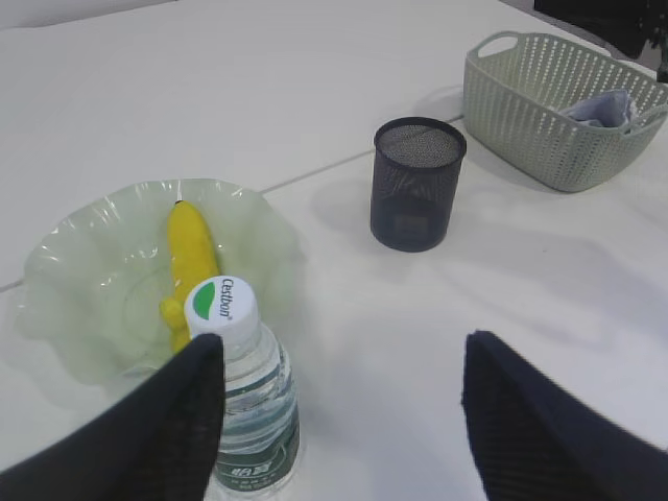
(1) Tell me by how much point x=129, y=84 is farther from the camera than point x=355, y=356. Round it.
Solution: 12 inches.
(2) Could you estimate how far point x=433, y=23 is from the camera? Round it.
Solution: 35 inches.
(3) Quick one: point x=514, y=18 nearer the lens than point x=318, y=219? (yes/no)
Solution: No.
(4) How much farther from the viewer is point x=99, y=82 than point x=621, y=446? Round it.
Solution: 26 inches.
(5) Find the distance between point x=514, y=18 and point x=129, y=84. Round it.
Solution: 26 inches.
